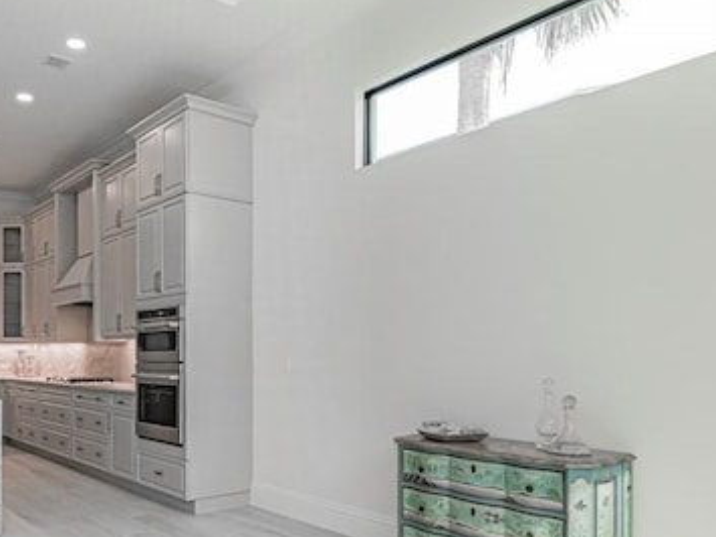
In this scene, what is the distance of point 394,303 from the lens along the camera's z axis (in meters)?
3.79

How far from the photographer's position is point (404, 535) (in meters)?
3.08

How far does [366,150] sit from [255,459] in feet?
7.28

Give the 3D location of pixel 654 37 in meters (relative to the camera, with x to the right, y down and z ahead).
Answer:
(1.16, -0.91, 3.05)

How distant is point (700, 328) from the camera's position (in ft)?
8.87

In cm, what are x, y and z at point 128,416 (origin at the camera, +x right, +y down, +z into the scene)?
(-176, 113, 480)

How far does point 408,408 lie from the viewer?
3647mm

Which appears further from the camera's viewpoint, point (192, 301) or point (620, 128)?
point (192, 301)

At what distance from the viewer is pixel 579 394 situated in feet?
9.78

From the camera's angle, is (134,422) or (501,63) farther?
(134,422)

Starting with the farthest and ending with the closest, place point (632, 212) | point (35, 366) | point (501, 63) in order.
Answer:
point (35, 366), point (501, 63), point (632, 212)

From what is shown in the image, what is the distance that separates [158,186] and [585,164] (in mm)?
2913

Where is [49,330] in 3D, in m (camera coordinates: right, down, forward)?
(-3.35, 0.65, 6.76)

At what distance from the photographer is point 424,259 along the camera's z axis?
12.1 feet

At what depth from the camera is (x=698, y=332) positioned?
2.71 metres

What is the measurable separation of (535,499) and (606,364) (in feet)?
2.16

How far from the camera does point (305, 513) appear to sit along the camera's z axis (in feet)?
13.4

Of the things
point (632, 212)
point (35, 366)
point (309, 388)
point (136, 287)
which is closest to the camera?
point (632, 212)

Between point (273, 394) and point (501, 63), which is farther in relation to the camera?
point (273, 394)

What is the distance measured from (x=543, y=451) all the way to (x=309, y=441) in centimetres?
178

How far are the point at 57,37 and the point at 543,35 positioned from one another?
284cm

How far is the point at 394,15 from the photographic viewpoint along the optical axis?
13.2 ft

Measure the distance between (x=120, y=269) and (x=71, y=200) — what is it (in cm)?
188
